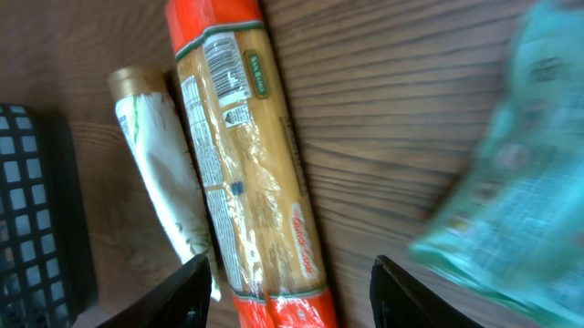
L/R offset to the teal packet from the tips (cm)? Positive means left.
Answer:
-9.0
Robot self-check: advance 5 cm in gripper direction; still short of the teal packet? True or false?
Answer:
false
